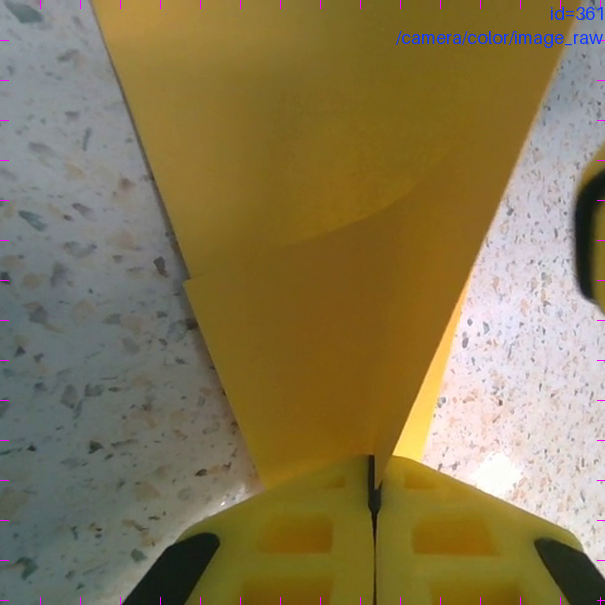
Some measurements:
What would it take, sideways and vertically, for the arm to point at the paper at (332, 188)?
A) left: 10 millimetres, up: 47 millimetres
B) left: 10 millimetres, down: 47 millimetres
A
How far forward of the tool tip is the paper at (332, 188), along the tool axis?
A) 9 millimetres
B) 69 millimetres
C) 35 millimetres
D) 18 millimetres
C
